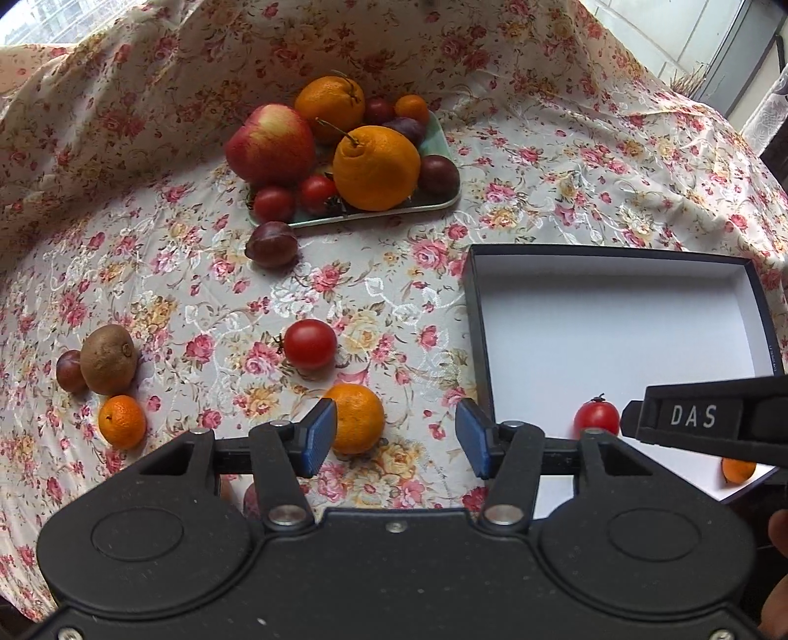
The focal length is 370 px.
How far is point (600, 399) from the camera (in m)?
0.214
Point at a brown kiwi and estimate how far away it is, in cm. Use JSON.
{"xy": [108, 361], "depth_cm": 20.4}
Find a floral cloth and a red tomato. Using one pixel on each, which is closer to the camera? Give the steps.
Floral cloth: pixel (124, 223), depth: about 29.6 cm
Red tomato: pixel (310, 340), depth: about 22.6 cm
Comparison: 22.6 < 29.6
Closer: red tomato
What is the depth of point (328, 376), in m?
0.243
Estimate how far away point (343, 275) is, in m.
0.272
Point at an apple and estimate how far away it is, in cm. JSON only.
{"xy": [272, 149], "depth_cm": 24.8}
